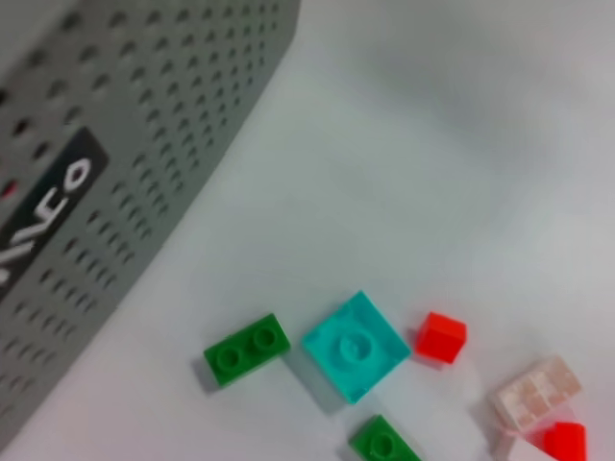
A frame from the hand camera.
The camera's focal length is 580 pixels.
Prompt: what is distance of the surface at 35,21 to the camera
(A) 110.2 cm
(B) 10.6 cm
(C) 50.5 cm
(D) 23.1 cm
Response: B

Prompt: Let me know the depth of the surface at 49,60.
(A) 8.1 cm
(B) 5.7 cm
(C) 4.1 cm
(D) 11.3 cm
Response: D

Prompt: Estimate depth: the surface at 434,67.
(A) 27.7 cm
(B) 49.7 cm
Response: A

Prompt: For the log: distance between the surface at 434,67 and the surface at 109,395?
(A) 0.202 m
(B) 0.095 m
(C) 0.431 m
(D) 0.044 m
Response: A

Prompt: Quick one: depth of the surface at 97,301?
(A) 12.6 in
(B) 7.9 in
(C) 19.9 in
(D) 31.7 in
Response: B

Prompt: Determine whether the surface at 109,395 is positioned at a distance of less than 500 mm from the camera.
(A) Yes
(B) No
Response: A

